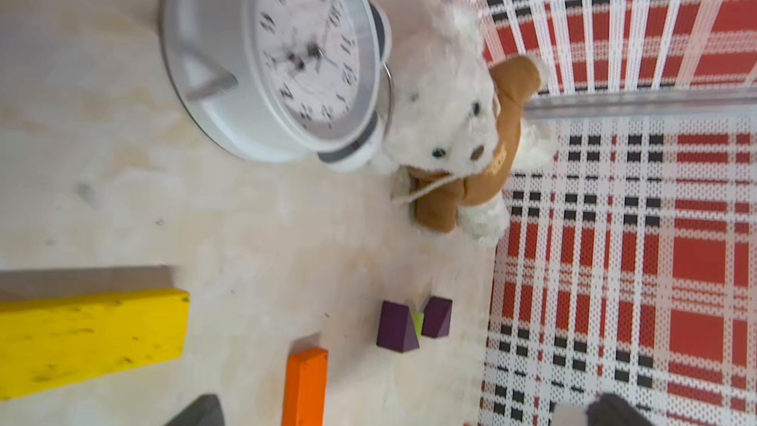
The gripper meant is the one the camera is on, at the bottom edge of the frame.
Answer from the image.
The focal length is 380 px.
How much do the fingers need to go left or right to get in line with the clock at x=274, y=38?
Left: 6.3 cm
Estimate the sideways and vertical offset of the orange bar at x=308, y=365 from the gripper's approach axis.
Left: 6.7 cm, down: 12.6 cm
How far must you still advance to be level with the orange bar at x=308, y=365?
12.5 cm
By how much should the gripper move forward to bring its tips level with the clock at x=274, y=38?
13.5 cm
